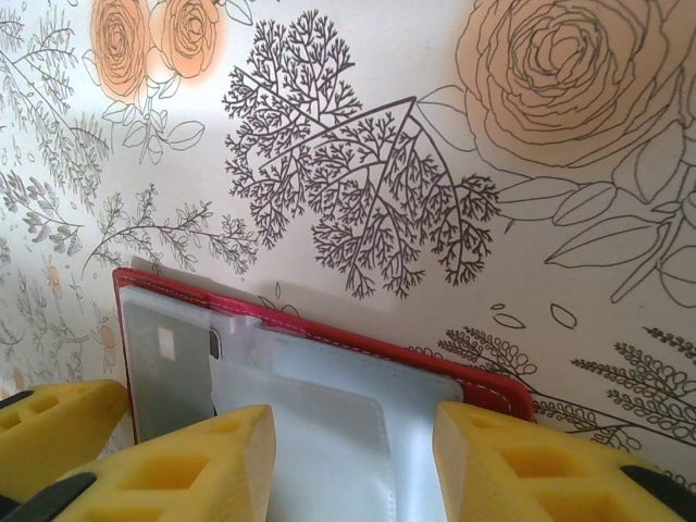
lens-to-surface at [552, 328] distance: 81 mm
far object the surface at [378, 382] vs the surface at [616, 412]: the surface at [378, 382]
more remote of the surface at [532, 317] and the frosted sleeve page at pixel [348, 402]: the frosted sleeve page at pixel [348, 402]
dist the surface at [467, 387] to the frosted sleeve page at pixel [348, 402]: 31 mm
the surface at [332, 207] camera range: 106 mm
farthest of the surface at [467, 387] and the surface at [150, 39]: the surface at [150, 39]
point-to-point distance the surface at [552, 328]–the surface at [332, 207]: 57 mm
